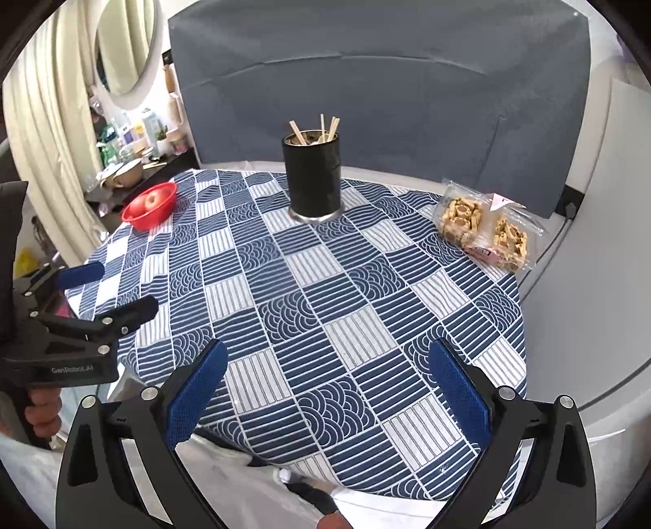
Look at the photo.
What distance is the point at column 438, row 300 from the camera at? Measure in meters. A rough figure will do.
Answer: 0.34
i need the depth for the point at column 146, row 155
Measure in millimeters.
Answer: 726
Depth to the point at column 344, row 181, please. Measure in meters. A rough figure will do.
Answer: 0.59
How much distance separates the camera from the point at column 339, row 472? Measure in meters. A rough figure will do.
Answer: 0.20
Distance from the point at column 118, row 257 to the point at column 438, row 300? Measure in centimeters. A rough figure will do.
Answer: 69
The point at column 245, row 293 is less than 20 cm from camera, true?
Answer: no
